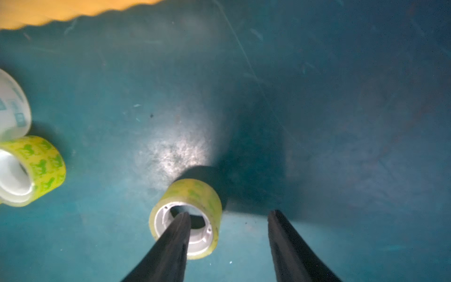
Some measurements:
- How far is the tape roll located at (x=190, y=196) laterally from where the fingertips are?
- Left by 0.020m.
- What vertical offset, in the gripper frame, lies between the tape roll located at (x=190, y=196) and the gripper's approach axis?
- Up by 0.021m.
